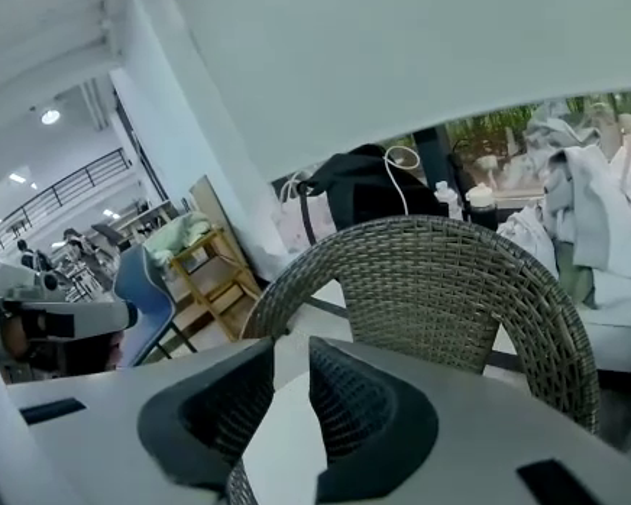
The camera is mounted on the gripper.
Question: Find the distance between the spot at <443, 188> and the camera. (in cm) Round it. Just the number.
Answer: 59

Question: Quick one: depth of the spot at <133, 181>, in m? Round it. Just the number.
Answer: 4.73

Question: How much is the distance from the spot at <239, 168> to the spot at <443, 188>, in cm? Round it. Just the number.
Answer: 100

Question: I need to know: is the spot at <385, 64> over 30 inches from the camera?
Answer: no

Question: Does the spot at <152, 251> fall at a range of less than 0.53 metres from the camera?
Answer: no

